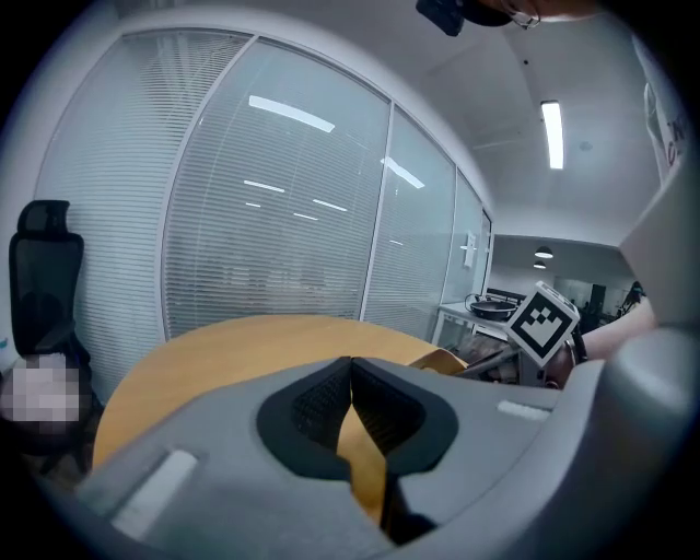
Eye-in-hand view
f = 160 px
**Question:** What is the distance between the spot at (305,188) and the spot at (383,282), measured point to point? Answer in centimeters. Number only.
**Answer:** 78.2

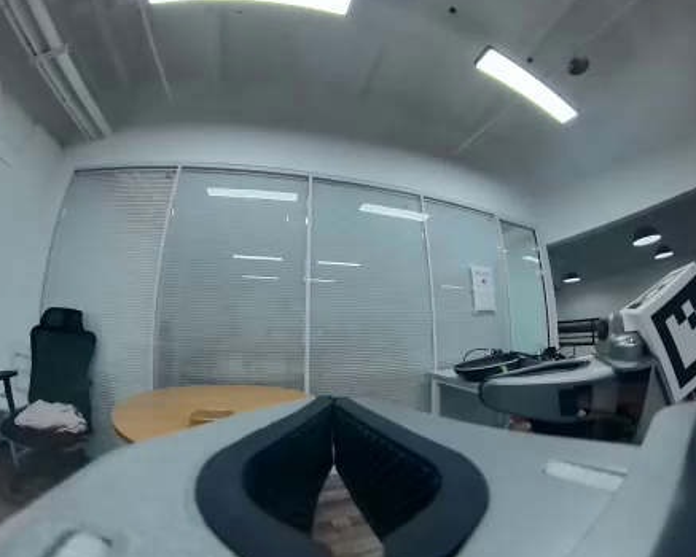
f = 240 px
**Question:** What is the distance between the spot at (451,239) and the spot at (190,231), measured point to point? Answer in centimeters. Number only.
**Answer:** 235.9

